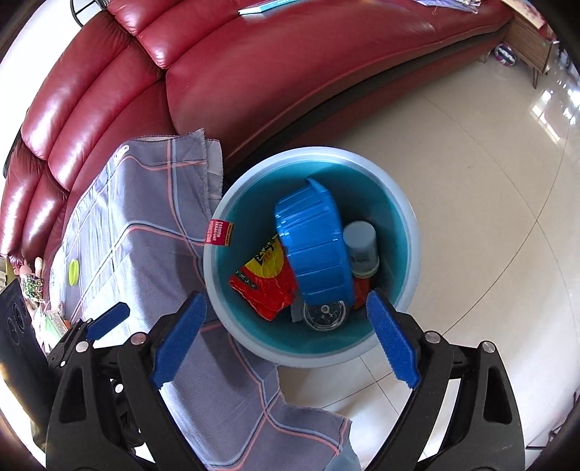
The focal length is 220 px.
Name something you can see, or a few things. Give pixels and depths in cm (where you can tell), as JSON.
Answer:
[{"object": "grey plaid cloth", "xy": [144, 253], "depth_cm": 23.5}, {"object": "clear round cup", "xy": [322, 315]}, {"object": "upturned blue plastic tub", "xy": [313, 249], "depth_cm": 21.0}, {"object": "yellow-green lid", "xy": [74, 272]}, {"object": "pale grey bottle", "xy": [360, 246]}, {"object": "red leather sofa", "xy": [290, 65], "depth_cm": 35.0}]

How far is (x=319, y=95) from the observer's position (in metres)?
0.394

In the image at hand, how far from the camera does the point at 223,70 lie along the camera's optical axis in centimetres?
39.0

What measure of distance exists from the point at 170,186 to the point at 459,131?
925mm

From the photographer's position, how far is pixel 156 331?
72 millimetres

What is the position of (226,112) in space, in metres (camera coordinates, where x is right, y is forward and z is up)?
(-0.114, 0.366, 0.229)

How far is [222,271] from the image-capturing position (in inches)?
10.15

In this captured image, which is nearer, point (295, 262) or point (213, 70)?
point (295, 262)

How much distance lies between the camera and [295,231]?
0.680ft

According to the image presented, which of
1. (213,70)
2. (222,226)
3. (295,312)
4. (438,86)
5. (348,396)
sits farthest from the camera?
(438,86)

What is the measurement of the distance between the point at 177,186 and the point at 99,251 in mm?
191

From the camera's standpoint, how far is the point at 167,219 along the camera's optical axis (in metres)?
0.325

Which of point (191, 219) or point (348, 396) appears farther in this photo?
point (348, 396)

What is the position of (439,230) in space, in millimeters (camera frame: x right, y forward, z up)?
(451, 547, 8)

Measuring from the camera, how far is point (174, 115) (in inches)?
15.92

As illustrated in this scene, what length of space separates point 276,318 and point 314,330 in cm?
5.3

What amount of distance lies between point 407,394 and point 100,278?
2.576 feet

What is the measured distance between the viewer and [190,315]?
0.301ft
